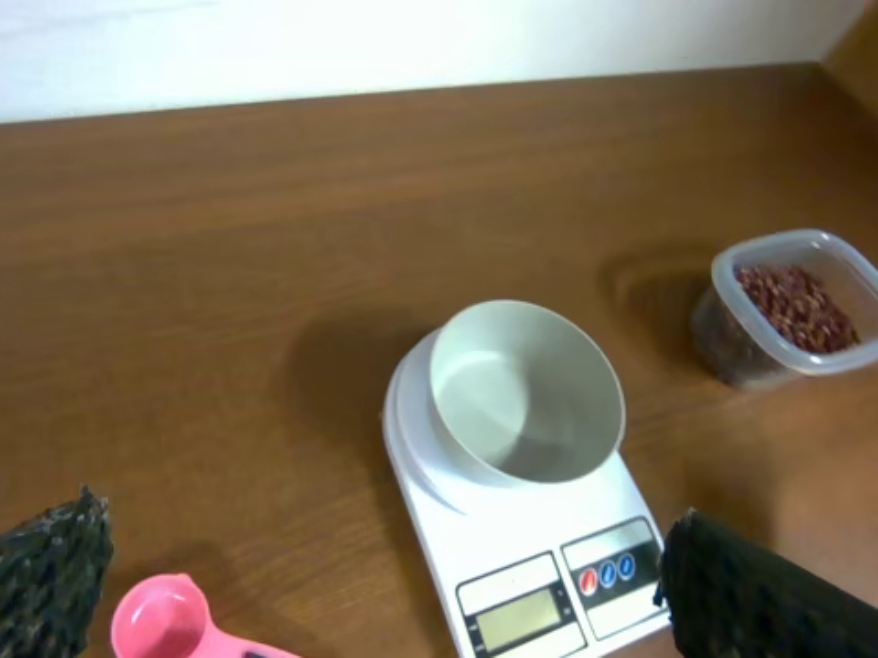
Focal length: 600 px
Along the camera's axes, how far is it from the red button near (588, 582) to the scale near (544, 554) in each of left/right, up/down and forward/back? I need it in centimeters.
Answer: left: 2.7 centimeters, up: 1.7 centimeters and back: 0.0 centimeters
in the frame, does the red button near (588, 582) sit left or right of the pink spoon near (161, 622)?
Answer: right
